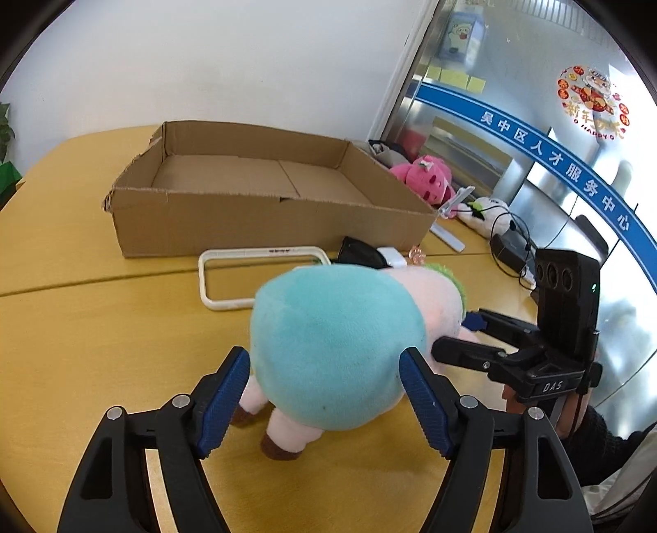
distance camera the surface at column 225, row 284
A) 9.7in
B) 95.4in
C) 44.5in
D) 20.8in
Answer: A)
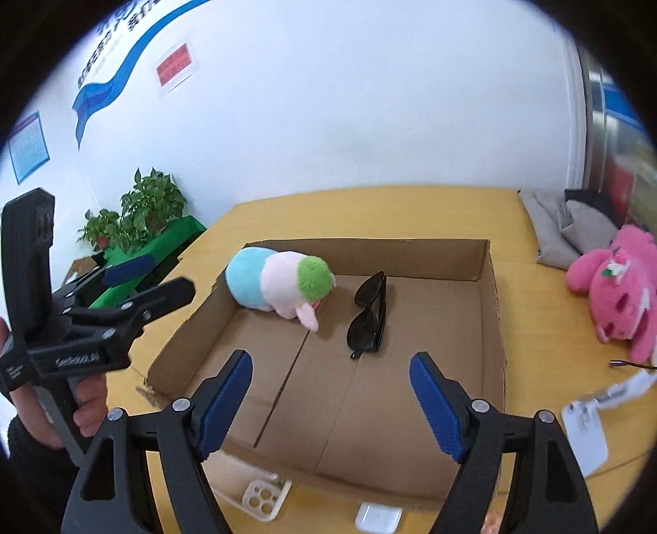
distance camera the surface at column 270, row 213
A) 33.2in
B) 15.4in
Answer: A)
